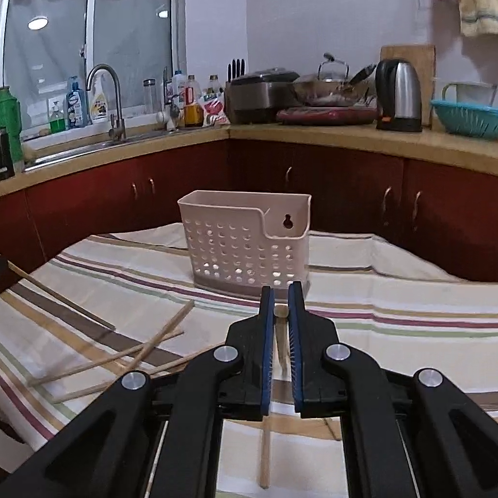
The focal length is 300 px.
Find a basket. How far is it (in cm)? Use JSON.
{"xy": [247, 241], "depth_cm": 40.1}
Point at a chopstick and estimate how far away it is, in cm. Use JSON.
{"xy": [104, 361], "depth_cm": 30.6}
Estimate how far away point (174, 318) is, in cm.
38.9
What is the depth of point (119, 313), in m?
0.401
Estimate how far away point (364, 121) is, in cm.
105.0
